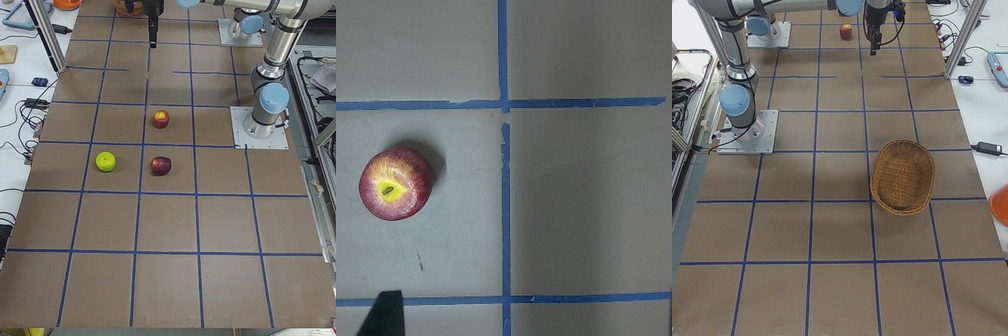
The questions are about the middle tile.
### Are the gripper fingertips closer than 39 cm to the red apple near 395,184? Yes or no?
yes

